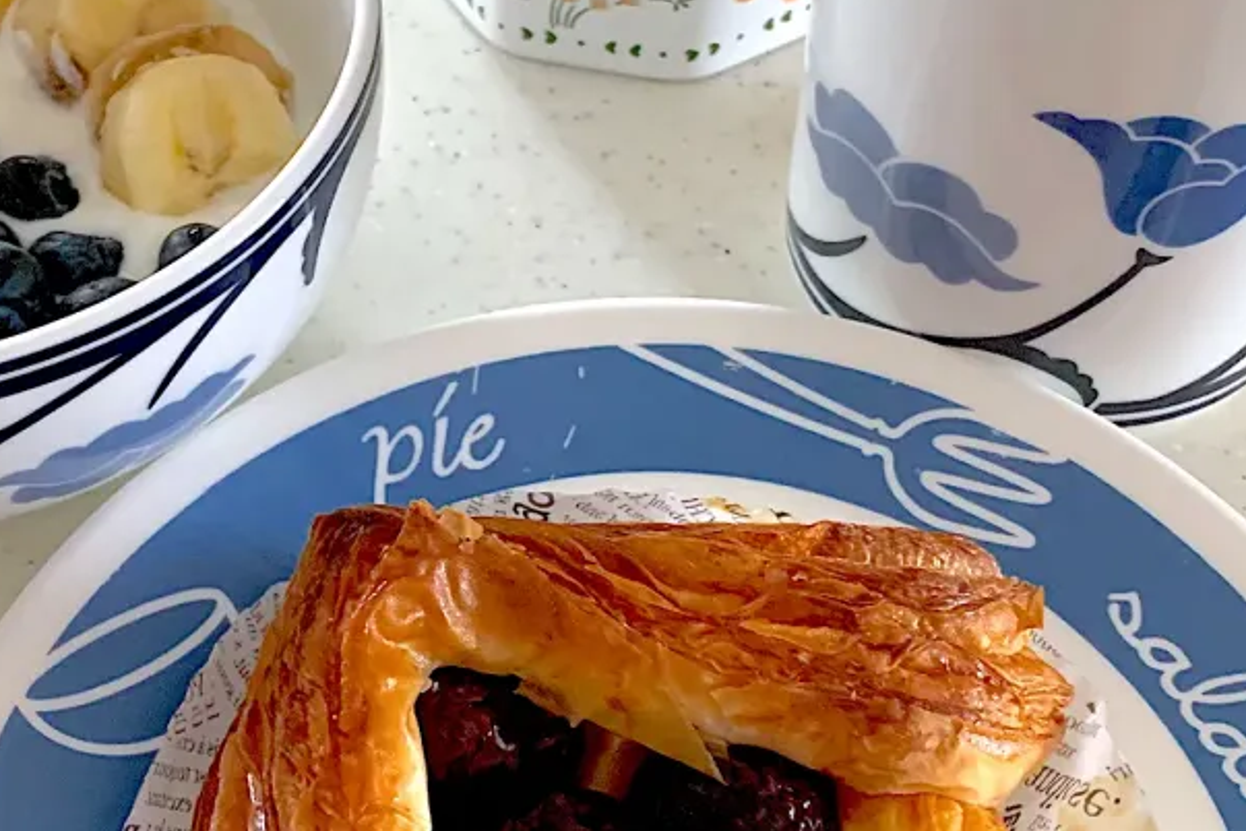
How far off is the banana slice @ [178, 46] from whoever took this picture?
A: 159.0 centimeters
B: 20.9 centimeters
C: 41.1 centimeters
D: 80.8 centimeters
C: 41.1 centimeters
